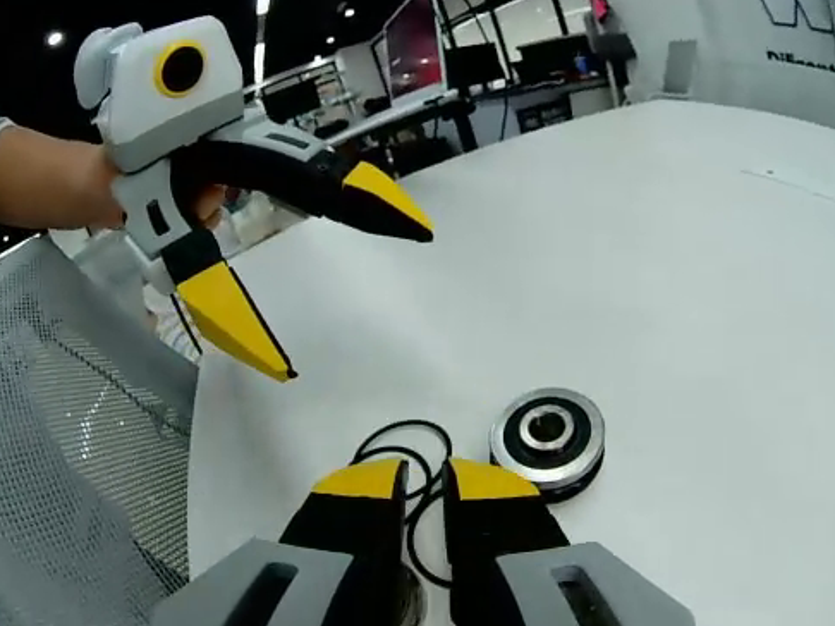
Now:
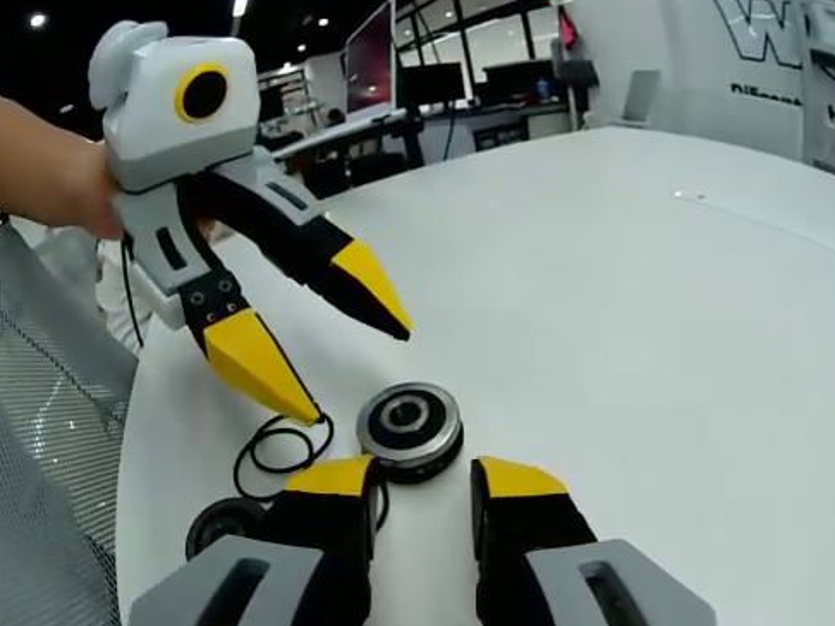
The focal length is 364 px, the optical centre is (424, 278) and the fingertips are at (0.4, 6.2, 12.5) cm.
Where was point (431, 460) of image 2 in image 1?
[580, 478]
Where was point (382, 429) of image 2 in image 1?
[522, 445]
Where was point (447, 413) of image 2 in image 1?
[590, 423]
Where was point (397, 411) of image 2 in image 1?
[537, 424]
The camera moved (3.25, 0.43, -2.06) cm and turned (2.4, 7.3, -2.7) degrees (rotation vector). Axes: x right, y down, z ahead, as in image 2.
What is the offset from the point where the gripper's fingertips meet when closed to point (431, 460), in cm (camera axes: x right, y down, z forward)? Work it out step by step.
In image 1: (580, 478)
Lens distortion: too large to triangulate
Estimated depth ≈ 12.3 cm
Right of the camera ≈ 0.3 cm
Down from the camera ≈ 6.7 cm
From the fingertips = (right, down, depth) - fingertips = (0.3, 6.7, 12.3) - (0.4, 6.2, 12.5) = (-0.1, 0.5, -0.2) cm
Between the fingers? yes
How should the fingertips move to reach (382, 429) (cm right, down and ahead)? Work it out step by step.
In image 1: (522, 445)
Lens distortion: too large to triangulate
Estimated depth ≈ 13.3 cm
Right of the camera ≈ -1.6 cm
Down from the camera ≈ 5.9 cm
From the fingertips = (right, down, depth) - fingertips = (-1.6, 5.9, 13.3) - (0.4, 6.2, 12.5) = (-2.0, -0.3, 0.8) cm
Between the fingers? maybe
